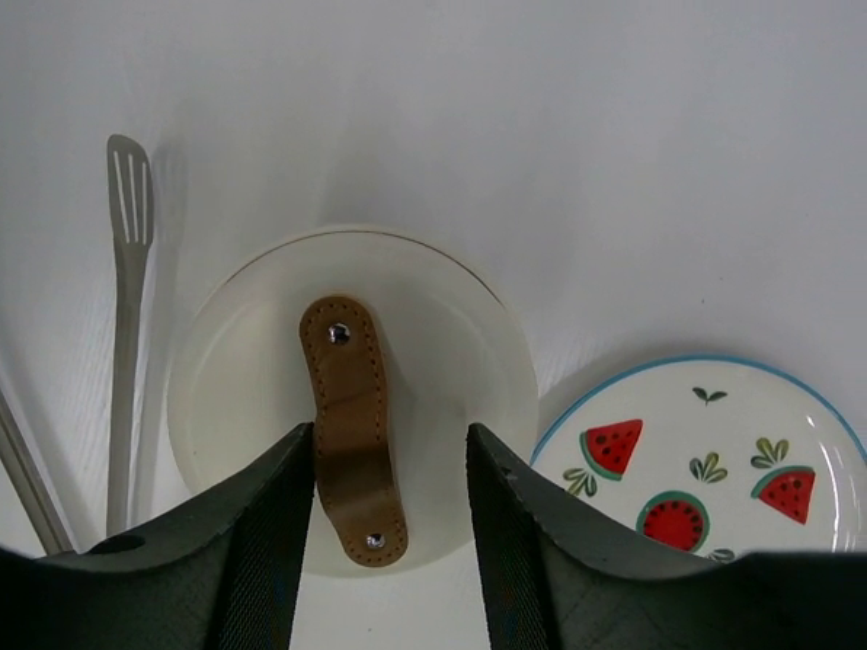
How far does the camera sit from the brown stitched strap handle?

0.15 metres.

